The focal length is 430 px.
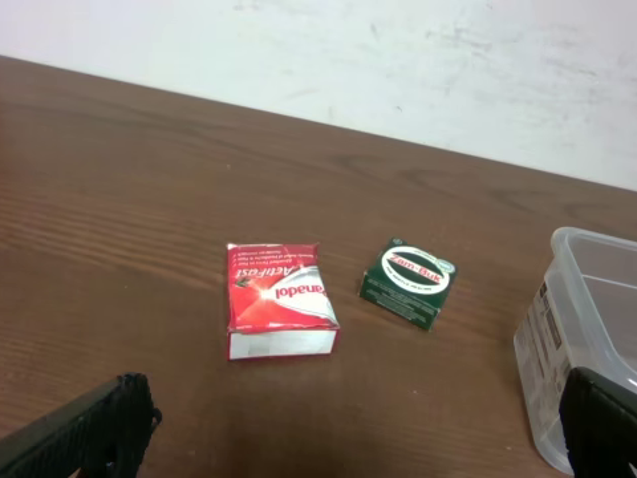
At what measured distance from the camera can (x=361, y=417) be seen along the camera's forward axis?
26.2 cm

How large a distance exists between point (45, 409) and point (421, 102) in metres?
0.507

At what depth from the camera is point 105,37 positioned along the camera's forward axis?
0.582 m

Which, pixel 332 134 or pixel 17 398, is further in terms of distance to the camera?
pixel 332 134

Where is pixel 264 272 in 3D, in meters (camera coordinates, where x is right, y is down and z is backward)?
(-0.036, 0.023, -0.297)

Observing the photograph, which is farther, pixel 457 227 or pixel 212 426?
pixel 457 227

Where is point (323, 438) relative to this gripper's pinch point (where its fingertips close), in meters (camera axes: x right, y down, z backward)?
(-0.002, 0.082, -0.153)

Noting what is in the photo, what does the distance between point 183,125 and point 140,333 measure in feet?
1.049

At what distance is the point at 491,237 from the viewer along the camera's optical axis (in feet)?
1.440

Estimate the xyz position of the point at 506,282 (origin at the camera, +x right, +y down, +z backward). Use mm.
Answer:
(173, 40, -384)

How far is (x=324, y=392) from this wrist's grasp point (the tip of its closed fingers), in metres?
0.188

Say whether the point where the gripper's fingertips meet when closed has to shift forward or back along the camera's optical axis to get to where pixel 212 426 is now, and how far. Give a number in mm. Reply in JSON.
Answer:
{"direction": "forward", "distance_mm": 151}

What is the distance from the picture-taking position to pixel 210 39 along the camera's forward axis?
0.560m

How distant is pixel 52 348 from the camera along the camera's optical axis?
272mm

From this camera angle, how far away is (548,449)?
0.817 feet

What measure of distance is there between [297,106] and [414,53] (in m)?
0.169

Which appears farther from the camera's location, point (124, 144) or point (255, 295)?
point (124, 144)

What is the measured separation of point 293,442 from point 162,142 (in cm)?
37.2

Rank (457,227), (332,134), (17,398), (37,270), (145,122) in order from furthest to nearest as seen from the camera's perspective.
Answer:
(332,134) → (145,122) → (457,227) → (37,270) → (17,398)

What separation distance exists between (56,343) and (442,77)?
49.4 cm

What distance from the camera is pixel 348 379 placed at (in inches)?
11.11

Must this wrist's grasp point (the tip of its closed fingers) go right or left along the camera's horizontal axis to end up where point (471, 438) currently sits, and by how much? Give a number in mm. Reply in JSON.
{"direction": "right", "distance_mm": 90}

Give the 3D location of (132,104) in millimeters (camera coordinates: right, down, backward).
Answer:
(-235, -170, -559)

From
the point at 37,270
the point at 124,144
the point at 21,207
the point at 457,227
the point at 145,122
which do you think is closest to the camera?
the point at 37,270

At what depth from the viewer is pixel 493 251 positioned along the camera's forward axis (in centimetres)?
41.9

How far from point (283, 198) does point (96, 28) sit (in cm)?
37.1

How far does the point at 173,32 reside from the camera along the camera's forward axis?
563 mm
